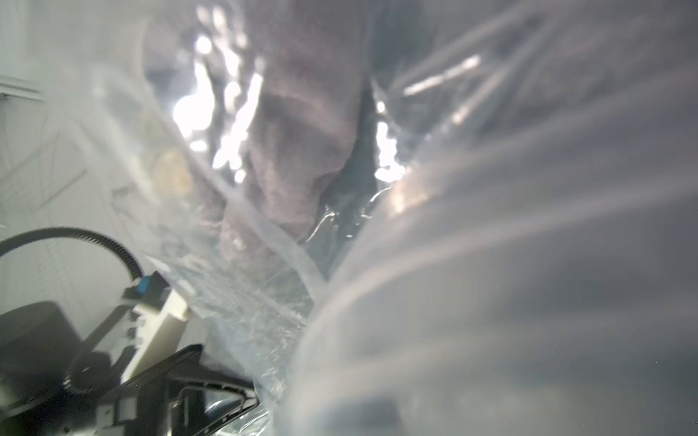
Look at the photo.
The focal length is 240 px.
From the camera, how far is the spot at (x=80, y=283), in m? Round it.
That's 0.53 meters.
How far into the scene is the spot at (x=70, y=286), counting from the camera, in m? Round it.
Roughly 0.52 meters.
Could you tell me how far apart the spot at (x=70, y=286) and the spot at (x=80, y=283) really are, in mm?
I'd say 18 millimeters.
